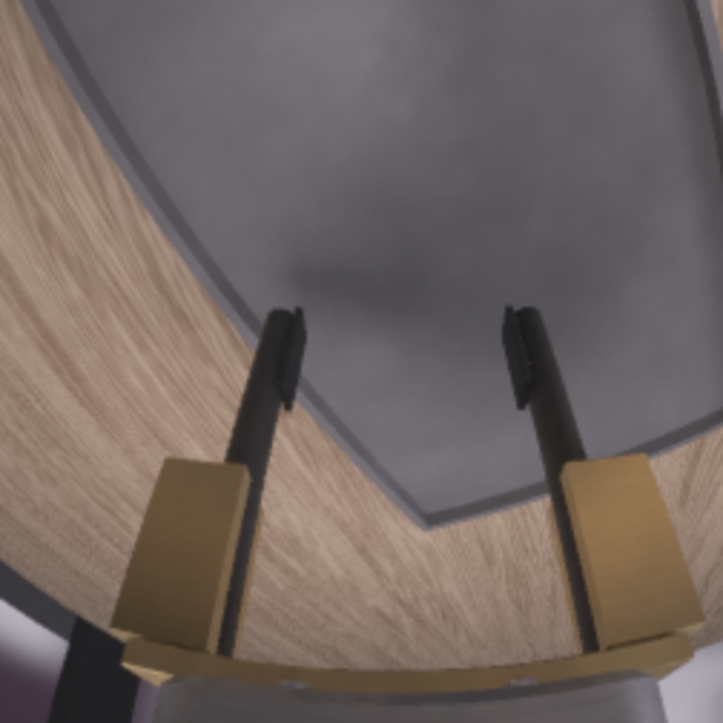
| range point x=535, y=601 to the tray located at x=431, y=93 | 16.4 in |
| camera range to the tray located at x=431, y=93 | 5.4 in |
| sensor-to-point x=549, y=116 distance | 5.5 in |
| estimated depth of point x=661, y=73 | 5.0 in |
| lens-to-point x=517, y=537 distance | 12.8 in |
